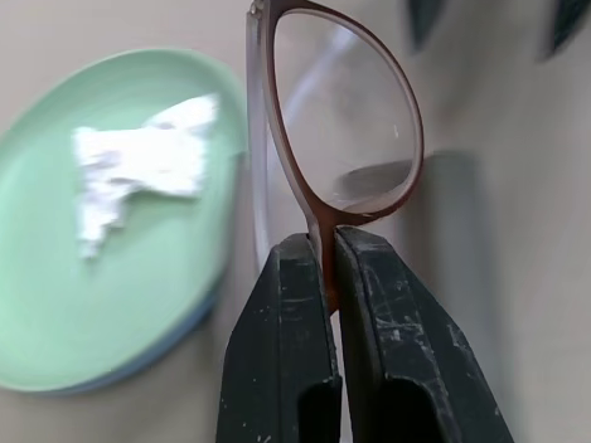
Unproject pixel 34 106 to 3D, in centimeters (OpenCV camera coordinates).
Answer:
(-16.0, -7.1, 29.4)

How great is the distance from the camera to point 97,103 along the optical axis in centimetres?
30.2

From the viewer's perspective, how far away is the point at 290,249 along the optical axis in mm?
87

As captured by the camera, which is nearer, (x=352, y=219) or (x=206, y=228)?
(x=352, y=219)

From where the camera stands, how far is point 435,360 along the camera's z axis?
2.55 inches

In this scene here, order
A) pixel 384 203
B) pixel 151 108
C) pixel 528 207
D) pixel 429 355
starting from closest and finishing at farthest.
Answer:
1. pixel 429 355
2. pixel 384 203
3. pixel 528 207
4. pixel 151 108

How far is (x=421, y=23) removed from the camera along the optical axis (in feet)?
0.608

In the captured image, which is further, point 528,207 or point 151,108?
point 151,108

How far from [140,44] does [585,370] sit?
0.309 m

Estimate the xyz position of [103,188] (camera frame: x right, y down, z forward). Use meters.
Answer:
(-0.103, -0.018, 0.261)

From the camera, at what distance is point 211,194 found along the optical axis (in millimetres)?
242

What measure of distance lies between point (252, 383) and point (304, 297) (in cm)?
1.6

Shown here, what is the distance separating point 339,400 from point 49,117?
0.302m

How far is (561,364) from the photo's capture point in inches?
7.37

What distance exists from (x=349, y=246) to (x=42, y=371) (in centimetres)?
19.9

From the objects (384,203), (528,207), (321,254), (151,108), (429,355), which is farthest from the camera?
(151,108)

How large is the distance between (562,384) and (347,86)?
13.3 cm

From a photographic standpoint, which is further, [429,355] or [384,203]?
[384,203]

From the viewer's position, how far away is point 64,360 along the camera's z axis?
22.9 centimetres

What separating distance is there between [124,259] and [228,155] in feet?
0.247

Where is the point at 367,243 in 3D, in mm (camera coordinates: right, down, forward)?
(12, 4, 88)

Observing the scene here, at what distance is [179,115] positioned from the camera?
0.272 m

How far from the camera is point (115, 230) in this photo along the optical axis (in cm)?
26.1
